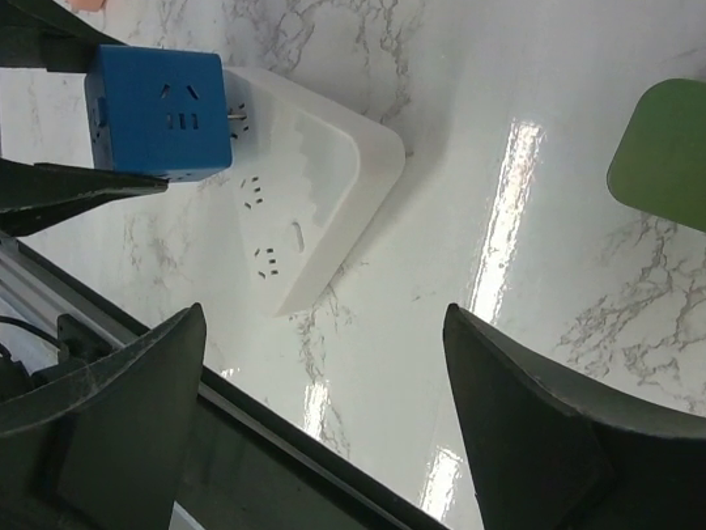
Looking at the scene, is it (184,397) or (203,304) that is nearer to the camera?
(184,397)

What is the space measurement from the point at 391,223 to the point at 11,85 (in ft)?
1.634

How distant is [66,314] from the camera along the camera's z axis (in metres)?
0.536

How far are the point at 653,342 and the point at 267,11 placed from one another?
27.2 centimetres

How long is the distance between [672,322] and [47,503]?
224 mm

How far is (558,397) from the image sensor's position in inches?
3.34

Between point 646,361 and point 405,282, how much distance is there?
4.63 inches

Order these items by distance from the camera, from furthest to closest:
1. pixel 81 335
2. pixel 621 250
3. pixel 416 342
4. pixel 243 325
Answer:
pixel 81 335 > pixel 243 325 > pixel 416 342 > pixel 621 250

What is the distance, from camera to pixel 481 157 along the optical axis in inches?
9.66

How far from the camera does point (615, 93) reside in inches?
8.20

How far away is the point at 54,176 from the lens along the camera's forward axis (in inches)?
7.94

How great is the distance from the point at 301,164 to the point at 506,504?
188 mm

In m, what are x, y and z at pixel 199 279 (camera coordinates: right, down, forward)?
(-0.119, 0.011, 0.393)

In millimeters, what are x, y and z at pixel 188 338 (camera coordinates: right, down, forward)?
(-44, 19, 134)

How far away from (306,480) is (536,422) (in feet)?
1.012

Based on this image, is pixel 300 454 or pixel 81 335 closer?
pixel 300 454

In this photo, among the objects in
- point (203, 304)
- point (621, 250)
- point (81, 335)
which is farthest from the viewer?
point (81, 335)

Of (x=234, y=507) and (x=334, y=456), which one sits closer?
(x=334, y=456)

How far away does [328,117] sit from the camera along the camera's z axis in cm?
24.5

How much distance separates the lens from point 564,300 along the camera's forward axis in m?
0.236

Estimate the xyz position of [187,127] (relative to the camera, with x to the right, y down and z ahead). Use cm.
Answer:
(-8.1, -6.7, 24.5)

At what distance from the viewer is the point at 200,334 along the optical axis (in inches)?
5.79

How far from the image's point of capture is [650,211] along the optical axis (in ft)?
0.606
